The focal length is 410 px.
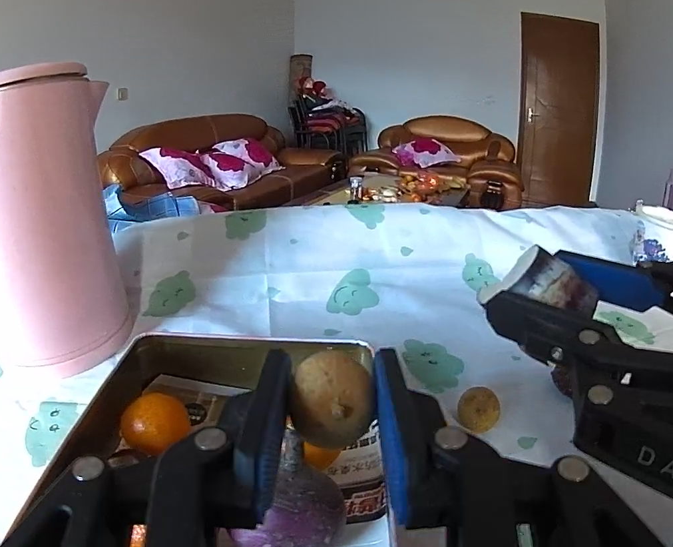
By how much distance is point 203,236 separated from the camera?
408 mm

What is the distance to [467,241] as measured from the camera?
1.456 ft

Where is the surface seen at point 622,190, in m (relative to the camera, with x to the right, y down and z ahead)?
(2.659, -0.743, 3.040)

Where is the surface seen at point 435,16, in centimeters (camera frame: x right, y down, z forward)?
(106.6, -272.4, 363.8)

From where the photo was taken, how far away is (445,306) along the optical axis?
14.66 inches

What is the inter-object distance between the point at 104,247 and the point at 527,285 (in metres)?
0.295

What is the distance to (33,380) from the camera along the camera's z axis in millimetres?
243

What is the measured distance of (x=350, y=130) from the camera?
407.0 cm

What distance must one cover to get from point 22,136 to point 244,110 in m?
3.867

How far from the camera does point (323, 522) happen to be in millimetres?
134

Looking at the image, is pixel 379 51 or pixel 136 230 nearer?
pixel 136 230

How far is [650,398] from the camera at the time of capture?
3.06 inches

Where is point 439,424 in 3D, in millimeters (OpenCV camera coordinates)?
(24, 35, 89)

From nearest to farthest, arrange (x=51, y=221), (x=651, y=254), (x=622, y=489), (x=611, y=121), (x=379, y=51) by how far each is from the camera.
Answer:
(x=622, y=489) < (x=51, y=221) < (x=651, y=254) < (x=611, y=121) < (x=379, y=51)

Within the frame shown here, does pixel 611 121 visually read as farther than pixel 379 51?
No

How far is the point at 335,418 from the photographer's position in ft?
0.333

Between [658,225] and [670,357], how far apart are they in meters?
0.380

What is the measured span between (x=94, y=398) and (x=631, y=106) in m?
4.036

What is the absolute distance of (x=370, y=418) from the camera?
0.106 meters

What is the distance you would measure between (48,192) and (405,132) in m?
3.939

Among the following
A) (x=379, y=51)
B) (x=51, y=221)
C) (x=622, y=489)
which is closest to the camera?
(x=622, y=489)

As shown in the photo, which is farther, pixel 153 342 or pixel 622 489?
pixel 153 342

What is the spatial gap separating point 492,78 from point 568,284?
436.7 cm
